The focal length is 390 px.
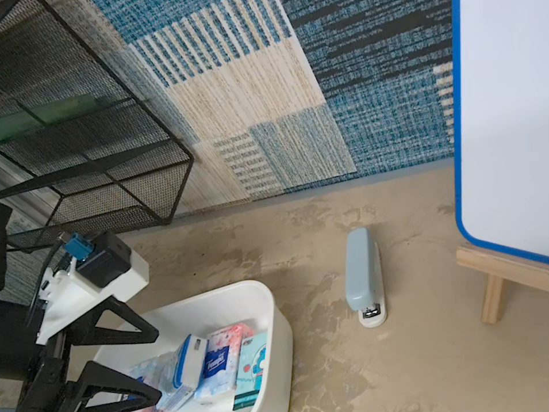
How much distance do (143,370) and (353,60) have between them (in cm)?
43.0

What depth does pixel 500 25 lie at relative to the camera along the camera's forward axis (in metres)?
0.224

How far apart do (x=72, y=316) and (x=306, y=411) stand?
22.0 centimetres

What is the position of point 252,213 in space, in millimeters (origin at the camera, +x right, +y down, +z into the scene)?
(-28, 14, 644)

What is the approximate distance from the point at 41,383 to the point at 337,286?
0.283 metres

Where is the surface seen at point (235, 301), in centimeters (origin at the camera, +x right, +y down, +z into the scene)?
(-4.0, 10.4, 45.6)

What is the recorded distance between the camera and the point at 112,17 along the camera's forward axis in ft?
1.800

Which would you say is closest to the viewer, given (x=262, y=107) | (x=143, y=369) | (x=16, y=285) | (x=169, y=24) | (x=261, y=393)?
(x=261, y=393)

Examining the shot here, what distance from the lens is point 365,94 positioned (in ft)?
1.637

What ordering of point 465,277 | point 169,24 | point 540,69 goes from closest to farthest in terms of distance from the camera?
point 540,69
point 465,277
point 169,24

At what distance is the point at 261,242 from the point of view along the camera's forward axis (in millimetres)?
583

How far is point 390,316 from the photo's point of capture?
384mm

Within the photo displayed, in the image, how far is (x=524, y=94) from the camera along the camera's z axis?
22.5 cm

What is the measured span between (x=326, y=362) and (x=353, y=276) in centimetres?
9.2

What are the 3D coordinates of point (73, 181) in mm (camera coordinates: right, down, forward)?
(-346, -33, 800)

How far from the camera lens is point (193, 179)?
0.702m

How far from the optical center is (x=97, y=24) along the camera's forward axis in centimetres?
56.2

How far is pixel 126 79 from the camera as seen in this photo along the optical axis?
607 mm

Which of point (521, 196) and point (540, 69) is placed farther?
point (521, 196)

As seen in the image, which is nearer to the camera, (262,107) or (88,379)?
(88,379)

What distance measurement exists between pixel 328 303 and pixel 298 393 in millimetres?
101

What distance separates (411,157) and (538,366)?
12.55 inches
